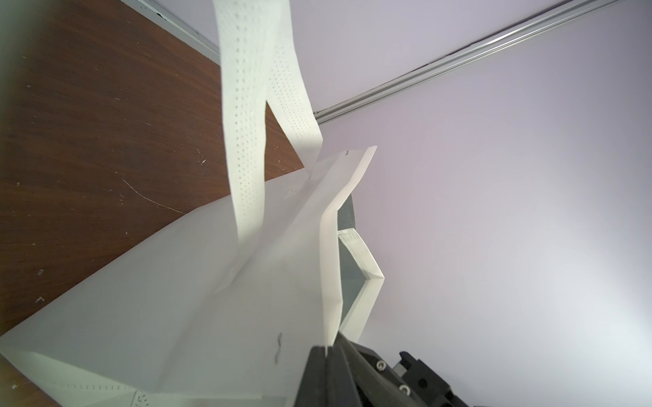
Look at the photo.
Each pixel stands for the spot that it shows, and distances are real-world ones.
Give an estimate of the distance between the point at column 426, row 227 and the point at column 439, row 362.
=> 357 millimeters.
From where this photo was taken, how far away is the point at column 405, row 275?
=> 687 millimeters.
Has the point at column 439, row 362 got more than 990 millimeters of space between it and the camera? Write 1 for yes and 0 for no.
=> 0
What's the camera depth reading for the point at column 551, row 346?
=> 533 millimeters.
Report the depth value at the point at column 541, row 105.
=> 548 millimeters.
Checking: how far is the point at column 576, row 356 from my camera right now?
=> 513 millimeters.
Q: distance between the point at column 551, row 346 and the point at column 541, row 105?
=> 534 millimeters.
